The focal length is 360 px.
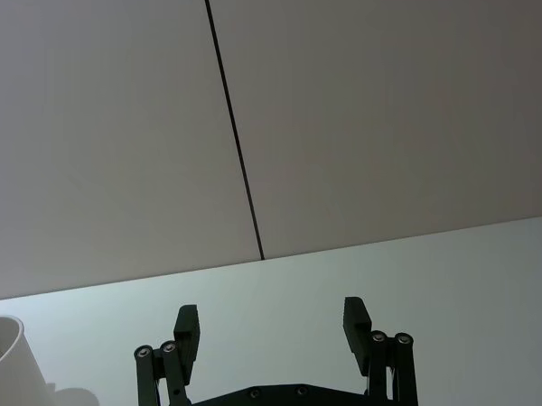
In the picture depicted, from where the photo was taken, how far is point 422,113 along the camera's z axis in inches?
16.53

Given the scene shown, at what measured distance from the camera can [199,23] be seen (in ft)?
1.213

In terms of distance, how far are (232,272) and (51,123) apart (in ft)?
0.957

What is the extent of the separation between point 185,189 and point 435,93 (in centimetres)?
32.1

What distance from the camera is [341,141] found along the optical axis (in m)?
0.436

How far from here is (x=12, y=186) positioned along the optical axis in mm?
449

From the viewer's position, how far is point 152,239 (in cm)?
49.2

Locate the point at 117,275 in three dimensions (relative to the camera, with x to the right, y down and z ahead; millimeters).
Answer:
(-225, 107, 514)

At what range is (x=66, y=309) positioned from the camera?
47.5 cm

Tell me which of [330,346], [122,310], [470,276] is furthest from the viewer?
[122,310]

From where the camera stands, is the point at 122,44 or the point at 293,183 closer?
the point at 122,44

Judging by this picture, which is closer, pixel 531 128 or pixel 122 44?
pixel 122 44

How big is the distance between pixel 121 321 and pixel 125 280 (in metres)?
0.087

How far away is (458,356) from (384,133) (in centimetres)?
25.2

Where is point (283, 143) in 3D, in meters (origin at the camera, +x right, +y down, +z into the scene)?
(0.015, -0.073, 0.435)

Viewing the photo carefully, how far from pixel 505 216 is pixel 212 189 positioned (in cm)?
40.3

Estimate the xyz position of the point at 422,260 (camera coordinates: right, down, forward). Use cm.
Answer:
(19.0, 7.2, 45.0)

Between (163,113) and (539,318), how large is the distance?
0.445 m

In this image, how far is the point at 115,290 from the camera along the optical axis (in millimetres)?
496

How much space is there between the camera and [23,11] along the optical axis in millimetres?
362

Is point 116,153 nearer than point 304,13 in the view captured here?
No

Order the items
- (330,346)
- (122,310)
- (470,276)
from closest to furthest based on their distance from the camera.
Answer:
(330,346) → (470,276) → (122,310)

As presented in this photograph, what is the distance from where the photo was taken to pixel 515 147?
1.459 feet
